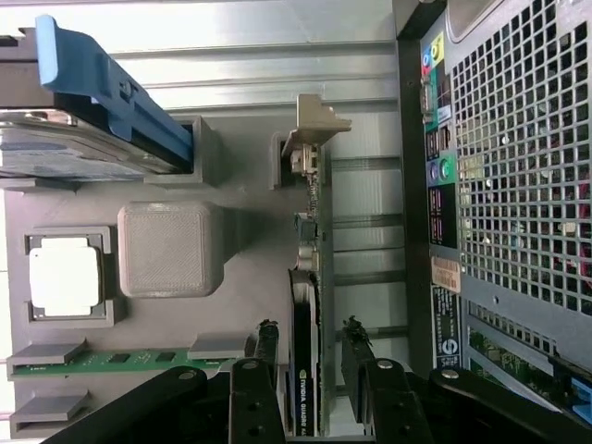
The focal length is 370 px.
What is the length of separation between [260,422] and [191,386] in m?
0.025

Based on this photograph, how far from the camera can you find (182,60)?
0.246 metres

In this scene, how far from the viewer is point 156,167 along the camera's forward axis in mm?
189

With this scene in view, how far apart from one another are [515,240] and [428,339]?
114 millimetres

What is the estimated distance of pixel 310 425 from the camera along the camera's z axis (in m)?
0.176

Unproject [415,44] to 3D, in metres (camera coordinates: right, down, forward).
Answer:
(0.077, -0.116, 0.231)

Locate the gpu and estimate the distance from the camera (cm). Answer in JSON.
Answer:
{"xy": [313, 259], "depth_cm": 17.5}

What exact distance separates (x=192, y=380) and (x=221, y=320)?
0.156 metres

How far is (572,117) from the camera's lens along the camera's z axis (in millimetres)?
117

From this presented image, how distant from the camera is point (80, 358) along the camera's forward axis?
23.0 centimetres

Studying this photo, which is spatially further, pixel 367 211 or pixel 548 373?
pixel 367 211

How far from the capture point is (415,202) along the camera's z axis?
9.25 inches

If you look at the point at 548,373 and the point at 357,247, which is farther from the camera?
the point at 357,247

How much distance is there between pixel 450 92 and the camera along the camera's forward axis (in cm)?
19.7

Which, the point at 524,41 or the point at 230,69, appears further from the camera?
the point at 230,69

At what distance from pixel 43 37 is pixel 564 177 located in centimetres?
15.7

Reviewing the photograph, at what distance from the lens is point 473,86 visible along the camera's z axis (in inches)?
6.86

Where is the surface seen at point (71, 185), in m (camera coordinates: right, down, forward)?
(-0.145, -0.026, 0.234)
